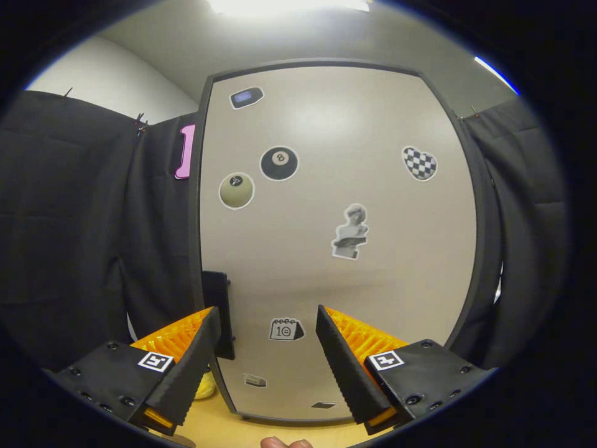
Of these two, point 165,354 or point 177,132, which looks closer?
point 165,354

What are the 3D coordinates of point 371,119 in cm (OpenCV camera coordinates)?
(9.7, -14.6, 20.5)

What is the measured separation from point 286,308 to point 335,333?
4.73 inches

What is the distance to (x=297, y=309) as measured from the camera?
8.28 inches

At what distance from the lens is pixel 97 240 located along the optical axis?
24.02 inches

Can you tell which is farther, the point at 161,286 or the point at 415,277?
the point at 161,286

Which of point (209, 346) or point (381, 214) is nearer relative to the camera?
point (209, 346)

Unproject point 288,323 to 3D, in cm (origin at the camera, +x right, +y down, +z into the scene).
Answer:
(-0.8, 13.5, 21.1)

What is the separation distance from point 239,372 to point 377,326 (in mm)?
218

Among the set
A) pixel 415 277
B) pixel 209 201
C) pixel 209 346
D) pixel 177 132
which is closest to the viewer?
pixel 209 346

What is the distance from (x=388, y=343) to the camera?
8.5 cm

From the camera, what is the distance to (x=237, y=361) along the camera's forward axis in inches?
8.48

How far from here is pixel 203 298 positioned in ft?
0.640

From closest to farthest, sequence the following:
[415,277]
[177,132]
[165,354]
[165,354]
[415,277]
[177,132]

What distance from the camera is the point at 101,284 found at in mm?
580

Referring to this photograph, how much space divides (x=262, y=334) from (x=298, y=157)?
24.9 cm

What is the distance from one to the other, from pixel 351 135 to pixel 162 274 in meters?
0.913

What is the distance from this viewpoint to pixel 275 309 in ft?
0.699

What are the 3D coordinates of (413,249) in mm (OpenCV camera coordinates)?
(132, 30, 197)

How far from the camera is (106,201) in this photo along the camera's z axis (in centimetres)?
66.4

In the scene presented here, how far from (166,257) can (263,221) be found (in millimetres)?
767

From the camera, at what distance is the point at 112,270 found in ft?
2.039

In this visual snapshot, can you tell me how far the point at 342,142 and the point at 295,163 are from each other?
63 millimetres
